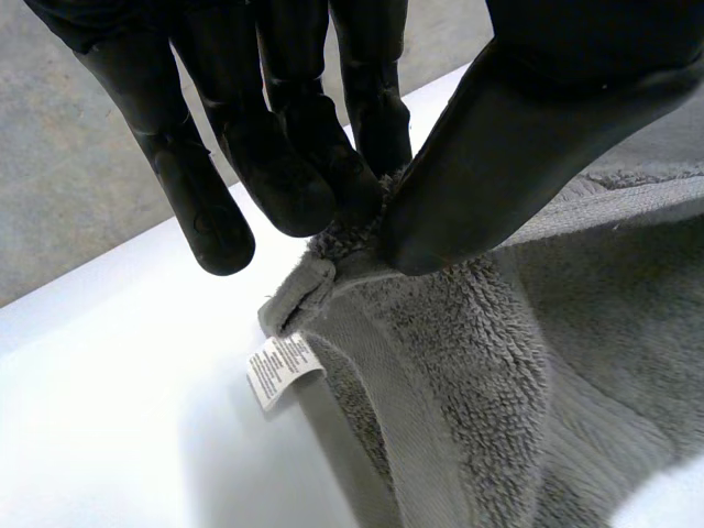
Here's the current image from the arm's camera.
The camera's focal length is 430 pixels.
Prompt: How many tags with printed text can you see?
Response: Just one

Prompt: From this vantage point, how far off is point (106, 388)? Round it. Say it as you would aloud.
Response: thirty-two centimetres

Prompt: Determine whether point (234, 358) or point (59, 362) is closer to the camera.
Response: point (234, 358)

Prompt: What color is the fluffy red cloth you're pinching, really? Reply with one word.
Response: Gray

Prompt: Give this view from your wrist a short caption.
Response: Black robotic hand gripping a towel

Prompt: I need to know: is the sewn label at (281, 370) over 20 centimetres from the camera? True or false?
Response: true

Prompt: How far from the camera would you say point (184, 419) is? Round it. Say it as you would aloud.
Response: twenty-six centimetres

